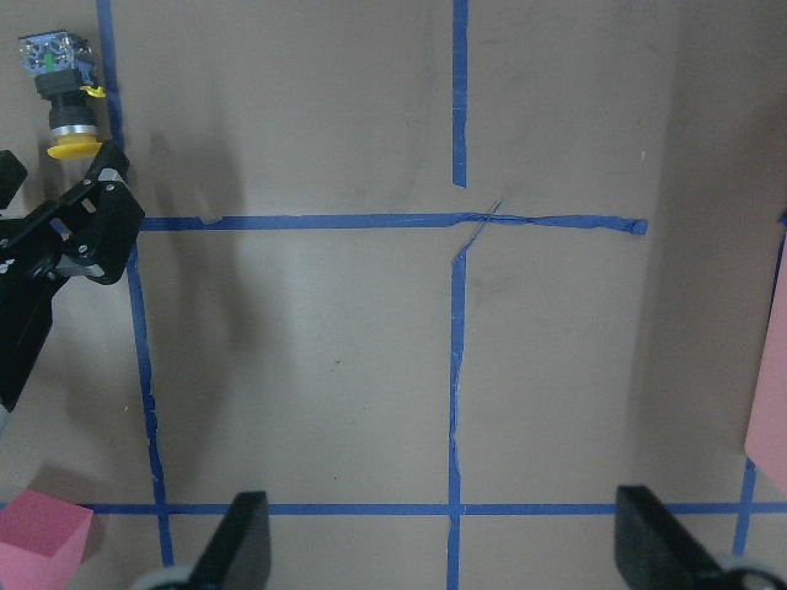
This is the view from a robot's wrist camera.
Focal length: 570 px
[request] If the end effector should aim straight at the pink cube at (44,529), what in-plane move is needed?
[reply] left: 28 cm and down: 15 cm
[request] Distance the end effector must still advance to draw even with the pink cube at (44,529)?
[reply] 26 cm
